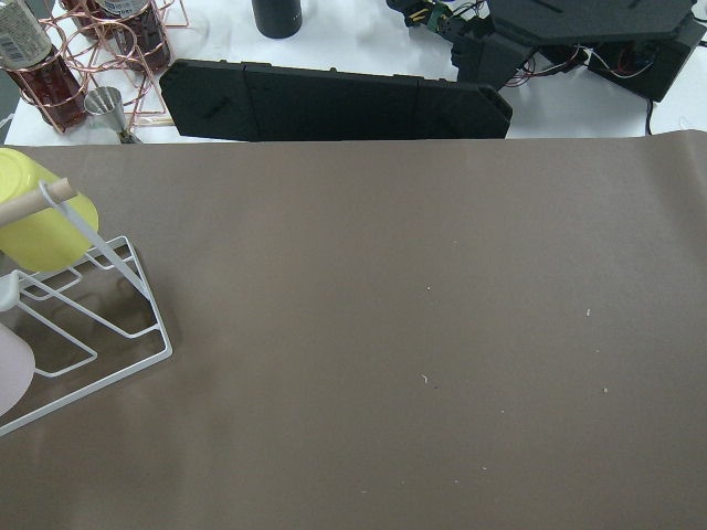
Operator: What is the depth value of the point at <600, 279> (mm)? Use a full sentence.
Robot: In this image, the depth of the point at <600, 279> is roughly 487 millimetres.
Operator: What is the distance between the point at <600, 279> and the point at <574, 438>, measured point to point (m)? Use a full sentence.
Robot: The distance from the point at <600, 279> to the point at <574, 438> is 0.153 metres.
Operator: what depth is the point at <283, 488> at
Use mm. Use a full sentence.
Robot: In camera coordinates, the point at <283, 488> has a depth of 409 millimetres.
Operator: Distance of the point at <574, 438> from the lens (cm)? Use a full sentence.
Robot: The point at <574, 438> sits 42.5 centimetres from the camera.
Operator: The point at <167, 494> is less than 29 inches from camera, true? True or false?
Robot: true
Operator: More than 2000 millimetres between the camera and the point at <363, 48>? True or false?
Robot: false
